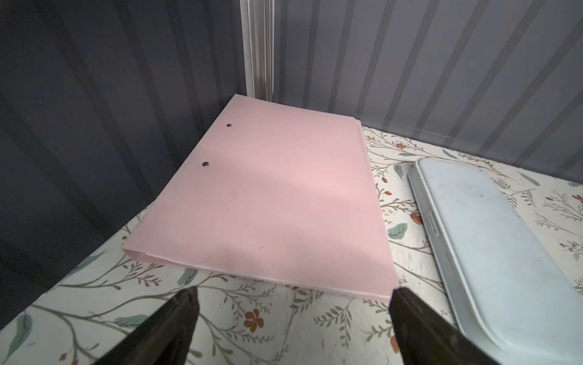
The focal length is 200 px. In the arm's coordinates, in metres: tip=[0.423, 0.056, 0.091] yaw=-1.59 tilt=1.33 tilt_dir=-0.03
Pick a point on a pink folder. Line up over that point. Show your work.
Pink folder: pixel (277, 196)
Spot straight below the gripper: (285, 346)
Gap right in the image: about -0.012 m
Gap up in the image: about 0.127 m
Image right, in the arm's axes = (cos(yaw), sin(yaw)) = (cos(-1.59), sin(-1.59)) = (-0.019, -1.000)
Image up, in the arm's axes = (-sin(yaw), cos(yaw)) = (1.000, -0.019)
Move = gap right * image right + gap up * image up = -0.012 * (-0.019, -1.000) + 0.127 * (1.000, -0.019) = (0.127, 0.010) m
New position = tip + move = (0.423, 0.056) + (0.127, 0.010) = (0.550, 0.066) m
Distance to move = sqrt(0.127^2 + 0.010^2) = 0.127 m
Lined up to begin with (within 0.02 m)? 0.127 >= 0.02, so no
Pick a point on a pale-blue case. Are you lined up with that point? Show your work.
Pale-blue case: pixel (492, 240)
Spot straight below the gripper: (285, 346)
Gap right in the image: about 0.185 m
Gap up in the image: about 0.071 m
Image right, in the arm's axes = (cos(yaw), sin(yaw)) = (cos(-1.59), sin(-1.59)) = (-0.019, -1.000)
Image up, in the arm's axes = (-sin(yaw), cos(yaw)) = (1.000, -0.019)
Move = gap right * image right + gap up * image up = 0.185 * (-0.019, -1.000) + 0.071 * (1.000, -0.019) = (0.067, -0.186) m
New position = tip + move = (0.423, 0.056) + (0.067, -0.186) = (0.490, -0.130) m
Distance to move = sqrt(0.067^2 + (-0.186)^2) = 0.198 m
Lined up (within 0.02 m)? 0.198 >= 0.02, so no
